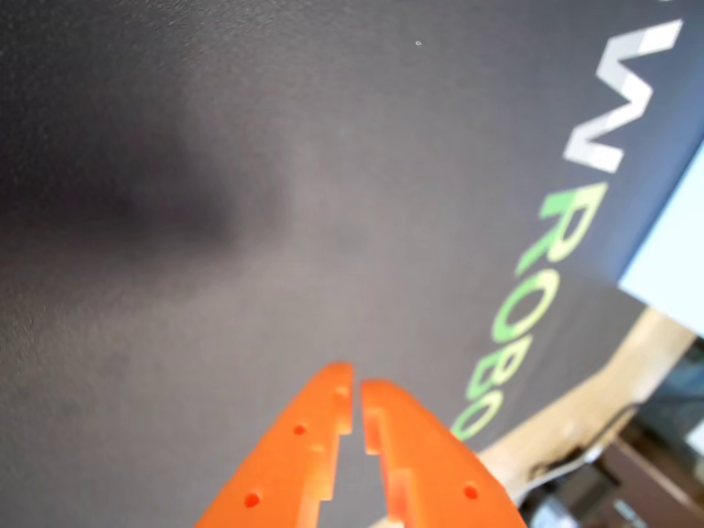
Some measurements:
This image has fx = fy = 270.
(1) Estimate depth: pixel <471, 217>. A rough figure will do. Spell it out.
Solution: one hundred seventy-seven millimetres
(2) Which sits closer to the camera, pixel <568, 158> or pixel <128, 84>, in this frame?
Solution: pixel <128, 84>
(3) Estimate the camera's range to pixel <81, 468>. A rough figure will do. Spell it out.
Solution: one hundred thirty-one millimetres
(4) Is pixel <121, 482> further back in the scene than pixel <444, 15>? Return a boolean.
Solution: true
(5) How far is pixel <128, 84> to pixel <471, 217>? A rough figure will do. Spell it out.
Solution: one hundred seventy-nine millimetres
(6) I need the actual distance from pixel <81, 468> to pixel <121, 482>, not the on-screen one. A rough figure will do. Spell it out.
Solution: twenty-five millimetres
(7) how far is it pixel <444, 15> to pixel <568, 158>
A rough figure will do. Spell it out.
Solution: one hundred forty-eight millimetres
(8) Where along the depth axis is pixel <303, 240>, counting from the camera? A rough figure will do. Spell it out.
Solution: one hundred thirty-one millimetres
